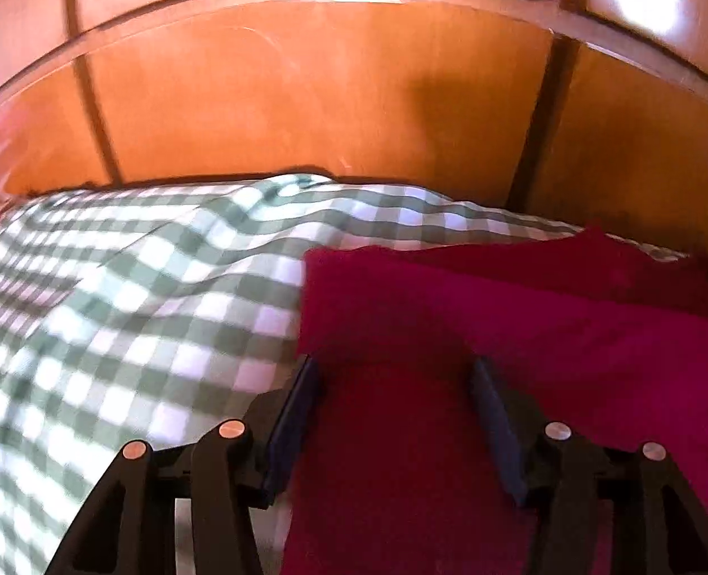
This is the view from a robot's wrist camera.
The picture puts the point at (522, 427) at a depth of 0.075 m.
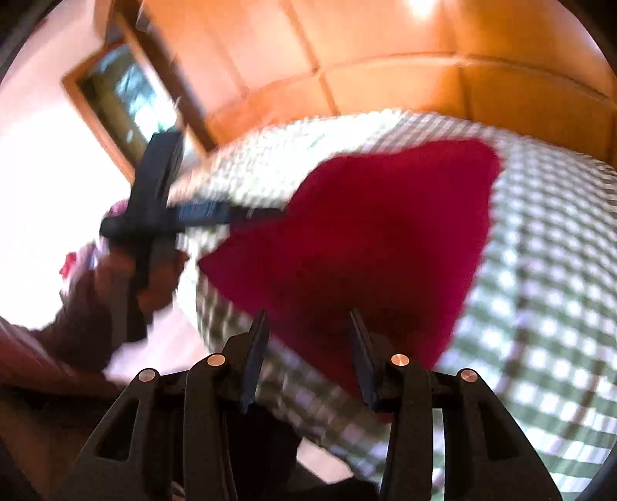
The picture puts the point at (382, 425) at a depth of 0.131 m.
